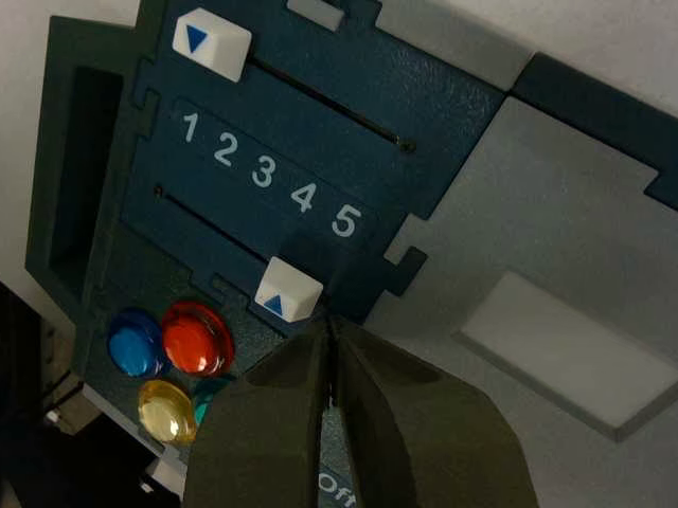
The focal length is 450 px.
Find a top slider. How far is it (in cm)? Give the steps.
Position in the image: (211, 42)
Edge pixels: (175, 23), (245, 58)
Size in the image = sqrt((245 - 175)^2 + (58 - 23)^2) = 78 px
Physical size: about 2.0 cm
Distance from the camera = focal length * physical size / size in the image = 450 * 2.0 / 78 = 11.5 cm
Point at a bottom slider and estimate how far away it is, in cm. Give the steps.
Position in the image: (288, 290)
Edge pixels: (261, 277), (313, 308)
Size in the image = sqrt((313 - 261)^2 + (308 - 277)^2) = 61 px
Physical size: about 1.9 cm
Distance from the camera = focal length * physical size / size in the image = 450 * 1.9 / 61 = 14.0 cm
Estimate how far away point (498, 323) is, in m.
0.128
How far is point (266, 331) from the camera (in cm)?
16.3
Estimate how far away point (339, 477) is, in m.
0.173
